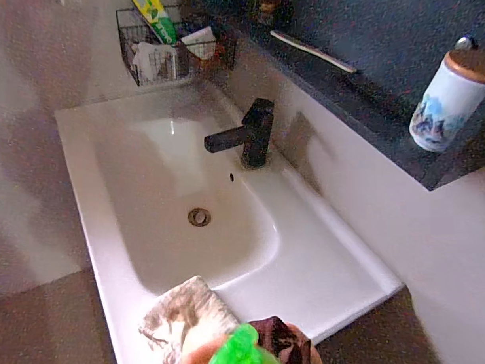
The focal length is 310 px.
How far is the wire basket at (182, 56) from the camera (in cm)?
82.0
